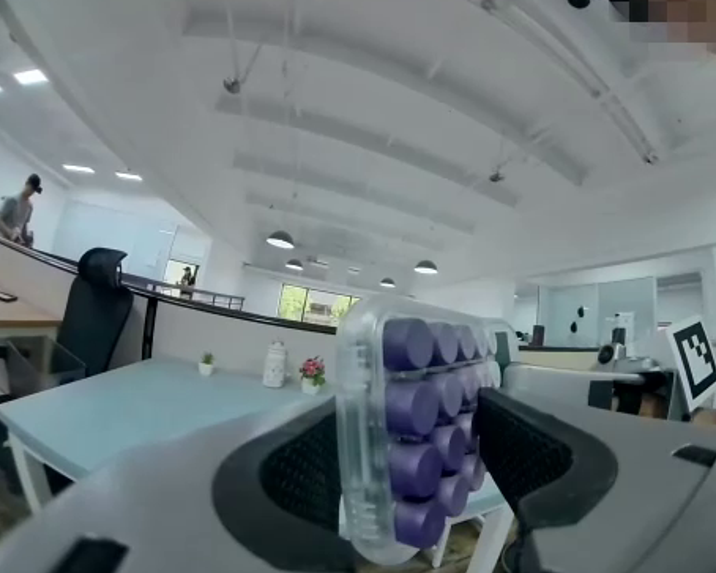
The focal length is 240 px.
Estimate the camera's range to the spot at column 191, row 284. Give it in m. Its depth is about 4.73 m.
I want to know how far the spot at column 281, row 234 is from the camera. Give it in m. Approximately 4.21 m.
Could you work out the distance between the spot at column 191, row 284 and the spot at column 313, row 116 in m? Around 4.04 m.
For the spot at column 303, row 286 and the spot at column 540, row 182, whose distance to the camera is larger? Probably the spot at column 303, row 286.
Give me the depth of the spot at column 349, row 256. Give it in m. Around 6.76 m.
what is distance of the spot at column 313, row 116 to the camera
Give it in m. About 3.02 m.
